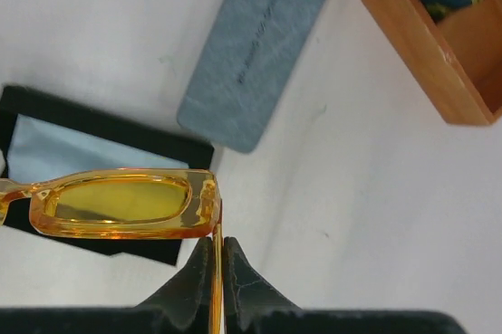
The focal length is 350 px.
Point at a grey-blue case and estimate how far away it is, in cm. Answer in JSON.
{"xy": [263, 25], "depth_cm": 25.0}
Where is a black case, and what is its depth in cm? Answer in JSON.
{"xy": [19, 100], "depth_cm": 25.3}
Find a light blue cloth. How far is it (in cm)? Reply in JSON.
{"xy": [47, 150], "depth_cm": 27.8}
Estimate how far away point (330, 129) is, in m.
0.31
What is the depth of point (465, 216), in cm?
34.2
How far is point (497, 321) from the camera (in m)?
0.38
